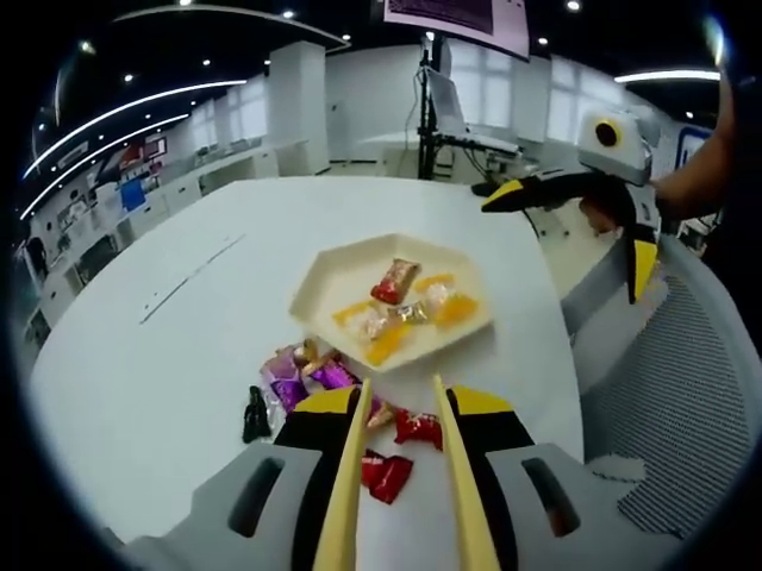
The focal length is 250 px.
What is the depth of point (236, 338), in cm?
23.7
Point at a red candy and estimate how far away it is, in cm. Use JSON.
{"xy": [413, 427], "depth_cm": 16.2}
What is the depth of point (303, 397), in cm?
17.4
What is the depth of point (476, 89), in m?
3.25
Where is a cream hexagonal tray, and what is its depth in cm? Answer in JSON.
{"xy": [342, 274], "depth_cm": 32.7}
